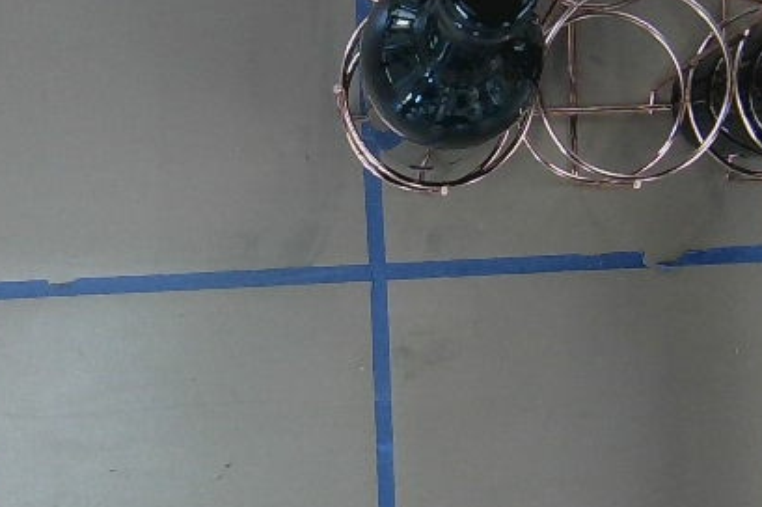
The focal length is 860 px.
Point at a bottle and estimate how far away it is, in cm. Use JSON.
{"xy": [451, 34], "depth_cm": 24.8}
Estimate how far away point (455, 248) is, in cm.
49.7
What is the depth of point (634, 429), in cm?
50.7
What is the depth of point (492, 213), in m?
0.495
